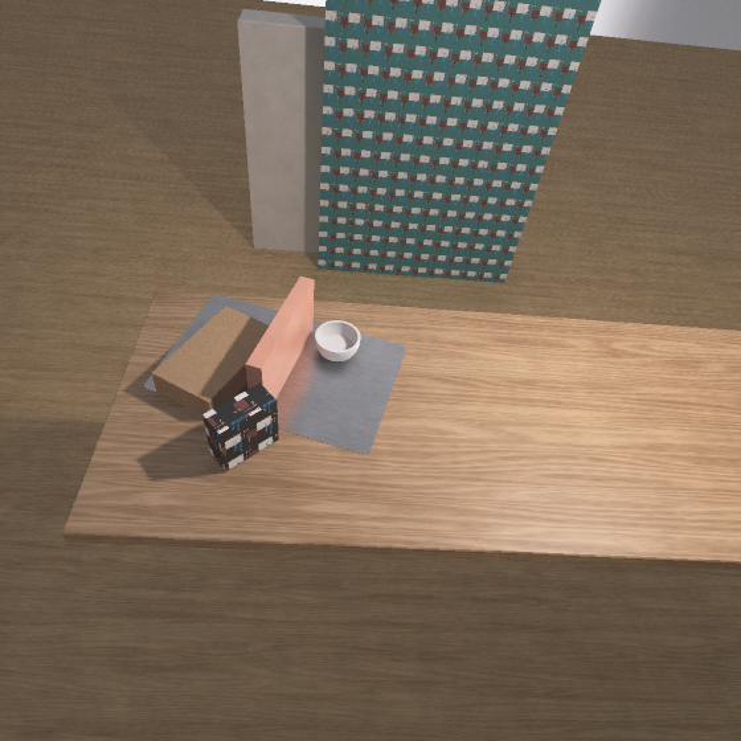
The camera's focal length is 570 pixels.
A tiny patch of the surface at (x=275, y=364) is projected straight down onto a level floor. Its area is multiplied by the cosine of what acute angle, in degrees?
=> 90
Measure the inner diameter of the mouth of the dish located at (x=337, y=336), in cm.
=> 7
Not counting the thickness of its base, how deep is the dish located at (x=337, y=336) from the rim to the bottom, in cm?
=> 3
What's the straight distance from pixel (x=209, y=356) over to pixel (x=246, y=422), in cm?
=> 18
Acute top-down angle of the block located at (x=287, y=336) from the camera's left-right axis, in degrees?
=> 73
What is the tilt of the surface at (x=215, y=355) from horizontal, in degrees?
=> 0
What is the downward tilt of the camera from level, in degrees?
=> 48
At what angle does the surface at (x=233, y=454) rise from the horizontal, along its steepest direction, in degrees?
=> 90
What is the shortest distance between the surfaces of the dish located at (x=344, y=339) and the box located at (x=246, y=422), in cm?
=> 17
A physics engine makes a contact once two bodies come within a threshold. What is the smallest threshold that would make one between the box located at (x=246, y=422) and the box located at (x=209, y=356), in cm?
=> 5
